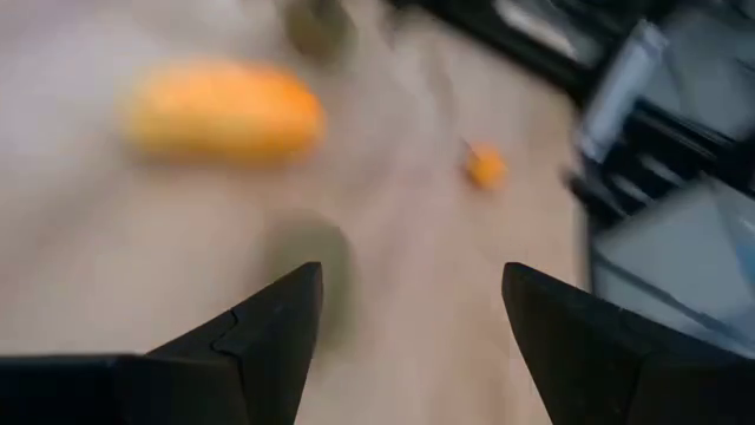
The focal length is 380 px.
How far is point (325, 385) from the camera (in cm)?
19.7
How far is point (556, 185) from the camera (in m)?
0.370
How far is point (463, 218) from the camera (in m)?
0.299
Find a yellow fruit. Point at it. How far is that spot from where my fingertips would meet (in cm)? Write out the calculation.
Where the fingertips would meet: pixel (416, 283), depth ~ 11.0 cm
Yellow fruit: pixel (227, 111), depth ~ 22.3 cm
Ahead = object depth - fingertip depth = 22.3 - 11.0 = 11.3 cm
Right of the fingertips ~ -10.0 cm
Down from the fingertips ~ -8.1 cm
Straight-line distance = sqrt(ahead**2 + right**2 + down**2) = sqrt(11.3**2 + (-10.0)**2 + (-8.1)**2) = 17.1 cm
